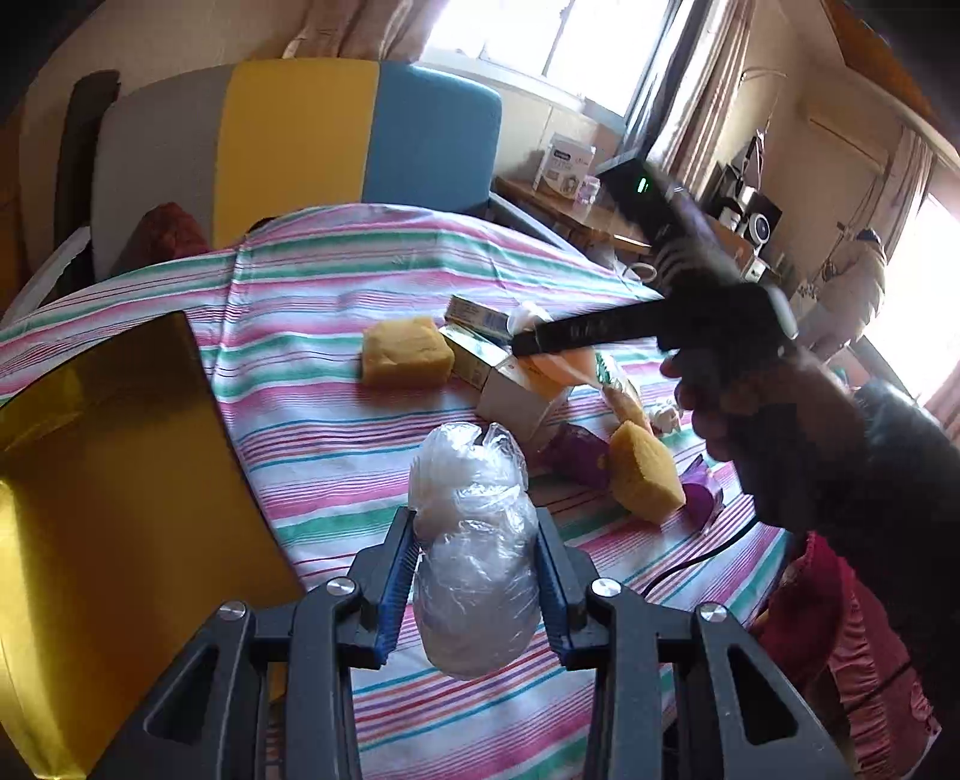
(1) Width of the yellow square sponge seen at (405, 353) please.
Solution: ~7.4 centimetres.
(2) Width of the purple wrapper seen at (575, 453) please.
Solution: ~4.9 centimetres.
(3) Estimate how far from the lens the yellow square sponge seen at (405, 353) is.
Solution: ~28.9 centimetres.
